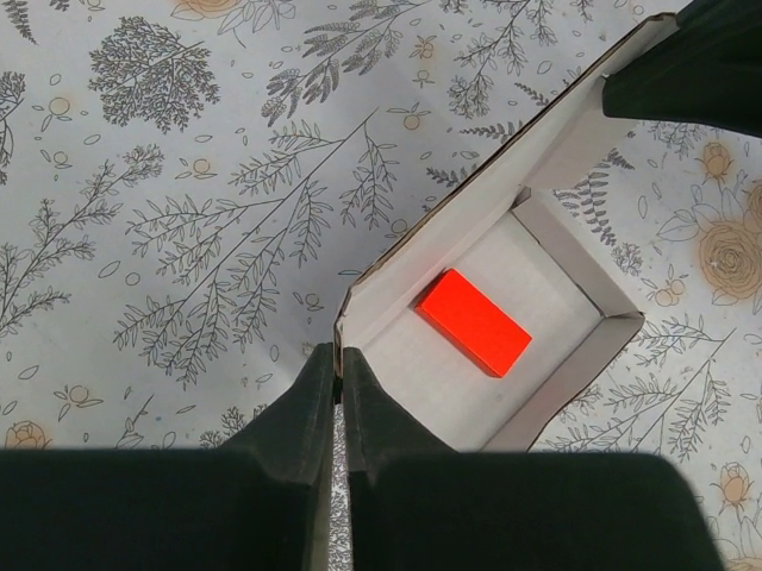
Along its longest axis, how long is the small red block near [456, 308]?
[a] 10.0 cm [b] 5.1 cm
b

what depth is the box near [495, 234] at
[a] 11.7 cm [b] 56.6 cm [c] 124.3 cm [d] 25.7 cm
d

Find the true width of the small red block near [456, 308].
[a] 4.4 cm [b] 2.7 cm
b

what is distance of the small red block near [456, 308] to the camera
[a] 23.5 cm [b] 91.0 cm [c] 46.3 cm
a

